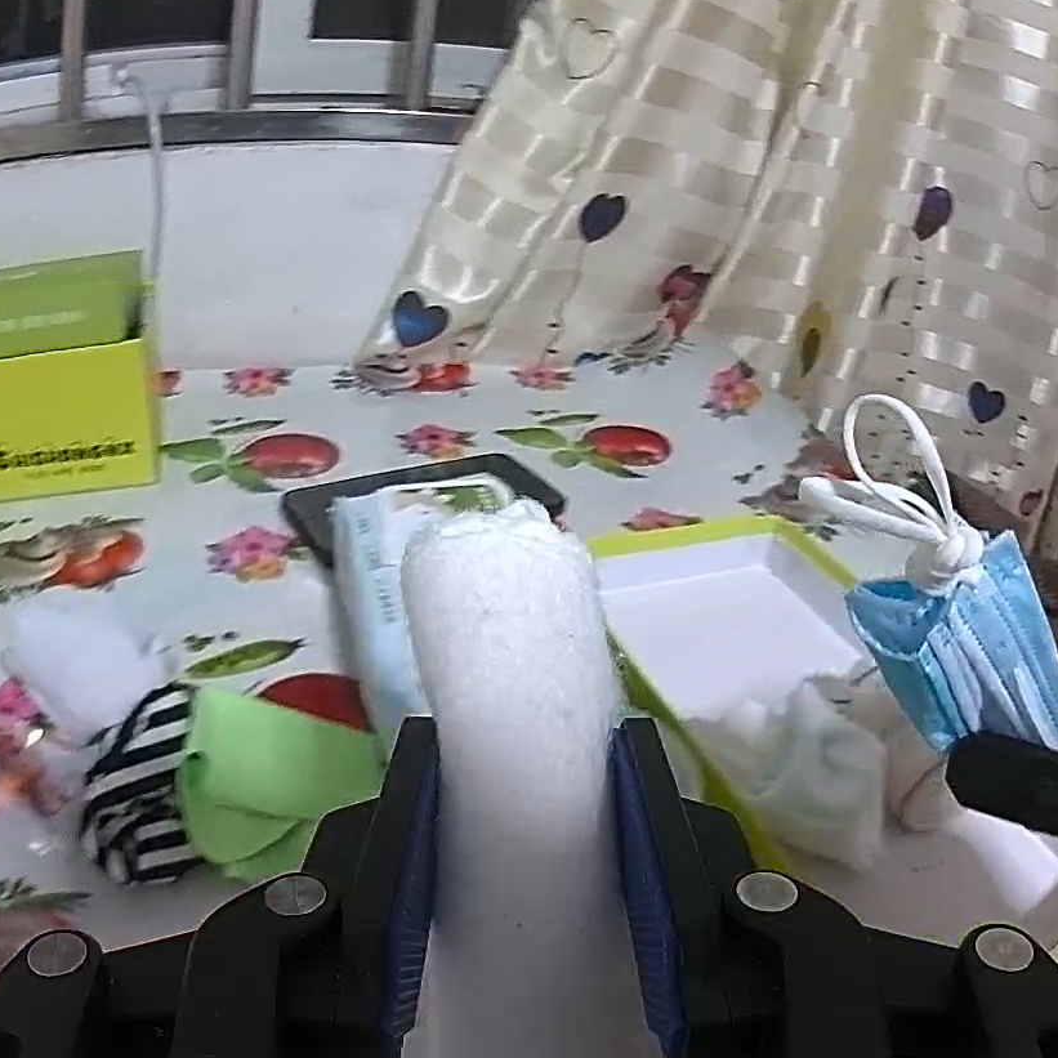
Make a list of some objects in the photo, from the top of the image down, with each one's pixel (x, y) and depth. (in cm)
1. black tablet: [308, 509]; 43.7 cm
2. yellow-green box: [760, 598]; 42.9 cm
3. green cloth: [258, 779]; 27.2 cm

